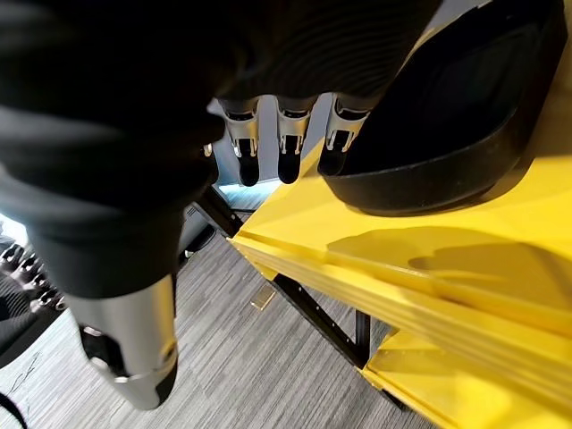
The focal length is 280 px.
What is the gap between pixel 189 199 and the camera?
6.1 centimetres

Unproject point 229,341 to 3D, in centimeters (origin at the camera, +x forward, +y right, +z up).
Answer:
(104.5, -16.0, -42.1)

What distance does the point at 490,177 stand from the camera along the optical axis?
0.166 m

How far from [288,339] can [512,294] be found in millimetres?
887

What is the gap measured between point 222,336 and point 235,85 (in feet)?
3.647

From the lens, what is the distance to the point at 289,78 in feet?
0.262

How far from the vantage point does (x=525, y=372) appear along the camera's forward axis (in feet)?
0.401

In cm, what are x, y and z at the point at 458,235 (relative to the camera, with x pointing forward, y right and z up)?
(16.8, 11.1, -0.4)

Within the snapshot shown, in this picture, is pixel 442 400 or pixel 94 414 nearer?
pixel 442 400

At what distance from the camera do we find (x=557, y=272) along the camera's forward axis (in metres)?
0.123

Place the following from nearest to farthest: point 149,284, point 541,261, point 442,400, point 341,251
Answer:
point 149,284 → point 541,261 → point 341,251 → point 442,400

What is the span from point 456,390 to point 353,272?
1.283ft

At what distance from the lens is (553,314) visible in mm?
112

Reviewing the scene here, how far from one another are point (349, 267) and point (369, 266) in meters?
0.017

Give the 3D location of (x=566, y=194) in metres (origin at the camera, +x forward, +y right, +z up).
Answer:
(0.144, 0.152, 0.017)

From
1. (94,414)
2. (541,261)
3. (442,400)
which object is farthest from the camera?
(94,414)

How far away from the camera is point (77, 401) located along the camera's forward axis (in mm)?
1139

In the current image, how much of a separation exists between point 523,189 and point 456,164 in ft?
0.137

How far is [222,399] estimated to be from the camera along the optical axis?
91.8cm

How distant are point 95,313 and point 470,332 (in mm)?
152

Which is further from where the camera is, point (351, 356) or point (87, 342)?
point (351, 356)

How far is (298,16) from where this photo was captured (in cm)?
6.2
